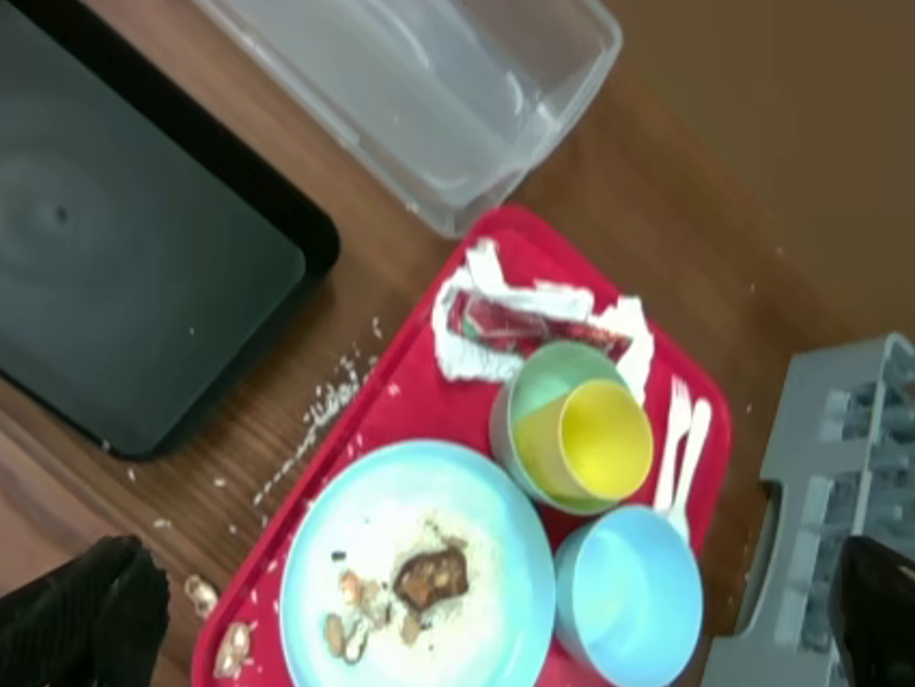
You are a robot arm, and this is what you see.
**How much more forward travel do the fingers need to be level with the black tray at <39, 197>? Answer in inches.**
12.2

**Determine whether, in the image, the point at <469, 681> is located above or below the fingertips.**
below

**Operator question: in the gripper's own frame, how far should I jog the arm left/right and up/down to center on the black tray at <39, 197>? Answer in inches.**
left by 10.1 and down by 1.3

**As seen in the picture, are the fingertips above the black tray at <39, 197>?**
no

